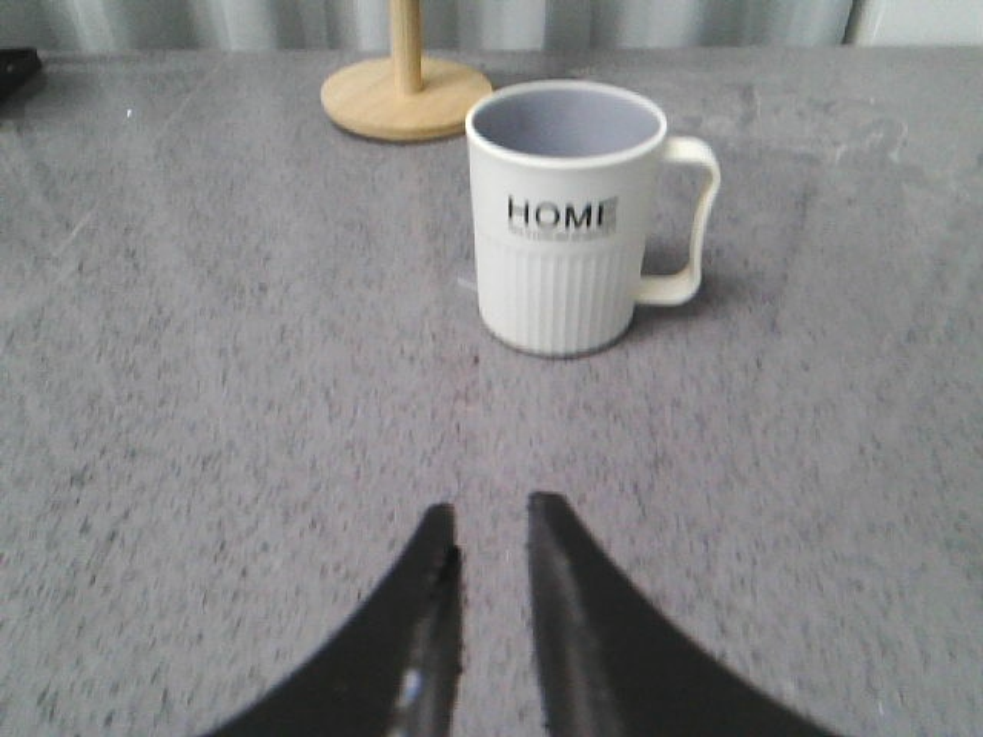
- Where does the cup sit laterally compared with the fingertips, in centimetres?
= 2.4 to the right
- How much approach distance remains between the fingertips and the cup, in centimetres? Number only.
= 18.4
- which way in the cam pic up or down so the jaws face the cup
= up
